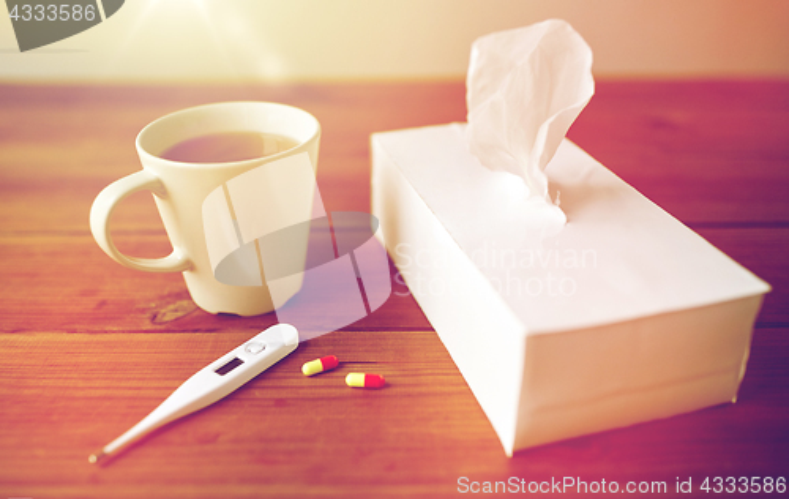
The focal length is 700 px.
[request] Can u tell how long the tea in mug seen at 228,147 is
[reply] 74 mm end to end.
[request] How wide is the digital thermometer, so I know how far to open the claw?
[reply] Maybe 15 mm.
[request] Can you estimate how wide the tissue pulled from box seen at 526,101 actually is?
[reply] Just about 59 mm.
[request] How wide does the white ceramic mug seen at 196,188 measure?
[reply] Around 100 mm, I'd say.
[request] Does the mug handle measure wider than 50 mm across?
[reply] No.
